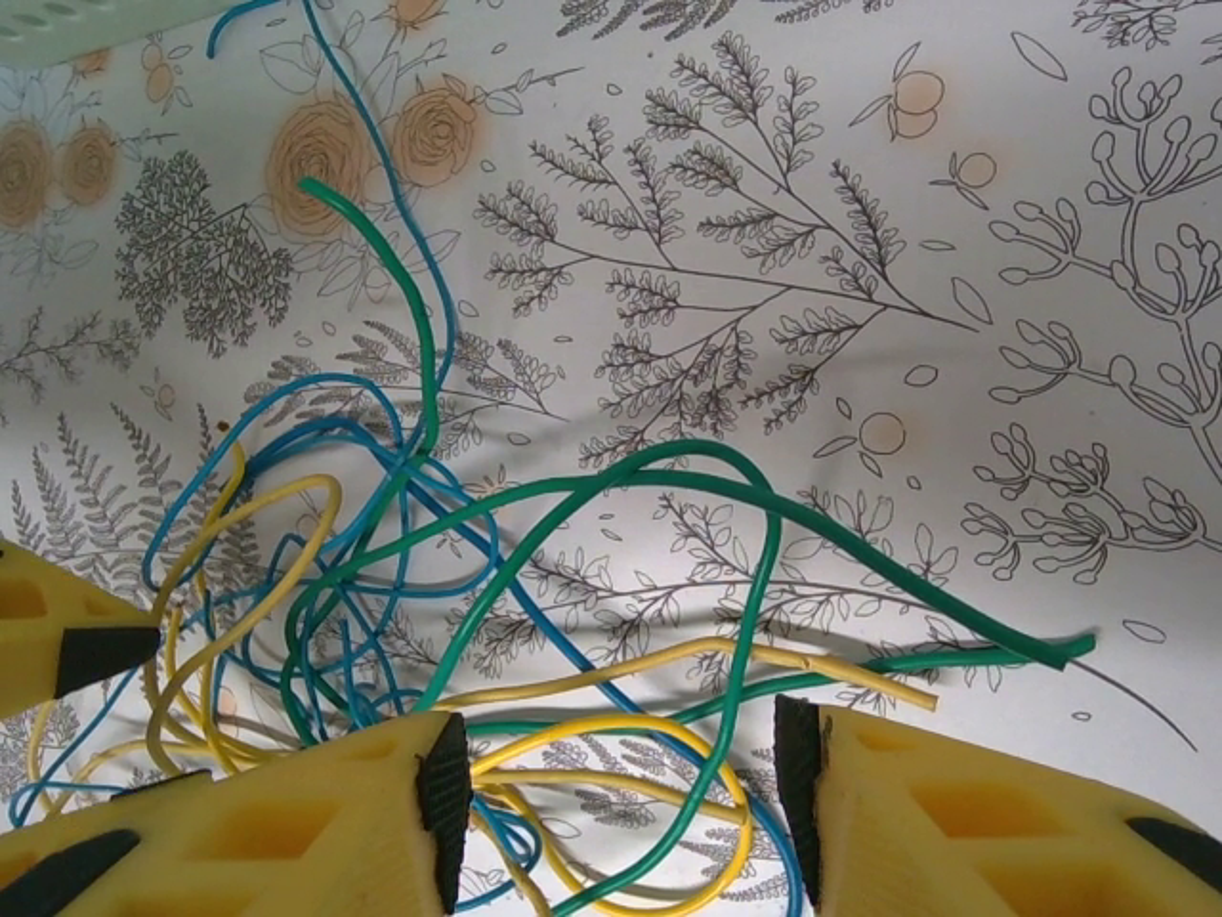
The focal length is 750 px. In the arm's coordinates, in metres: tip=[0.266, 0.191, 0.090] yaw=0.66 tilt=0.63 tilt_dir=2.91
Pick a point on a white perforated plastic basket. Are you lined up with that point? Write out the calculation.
White perforated plastic basket: at (44, 33)
Where the gripper would land if lowered straight down: (762, 633)
Offset right in the image ≈ -0.218 m
Offset up in the image ≈ 0.178 m
Image right, in the arm's axes = (cos(yaw), sin(yaw)) = (cos(0.66), sin(0.66)) = (0.790, 0.613)
Image up, in the arm's axes = (-sin(yaw), cos(yaw)) = (-0.613, 0.790)
Move = offset right × image right + offset up × image up = -0.218 × (0.790, 0.613) + 0.178 × (-0.613, 0.790) = (-0.281, 0.007) m
Target = tip + move = (0.266, 0.191) + (-0.281, 0.007) = (-0.015, 0.198) m
Distance to move = √((-0.281)² + 0.007²) = 0.281 m
Lined up (within 0.02 m)? 0.281 ≥ 0.02, so no
